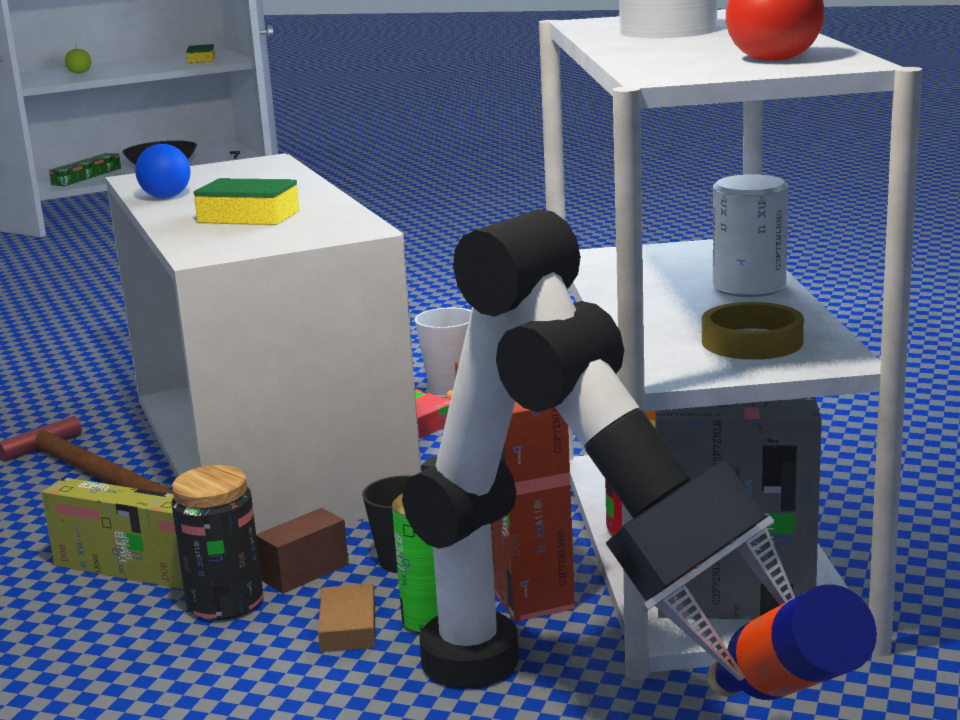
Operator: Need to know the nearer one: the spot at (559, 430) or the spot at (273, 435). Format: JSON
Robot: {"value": "spot at (559, 430)"}
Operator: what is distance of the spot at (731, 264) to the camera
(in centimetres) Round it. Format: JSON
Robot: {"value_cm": 142}
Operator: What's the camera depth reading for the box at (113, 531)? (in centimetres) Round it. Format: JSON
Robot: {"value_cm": 150}
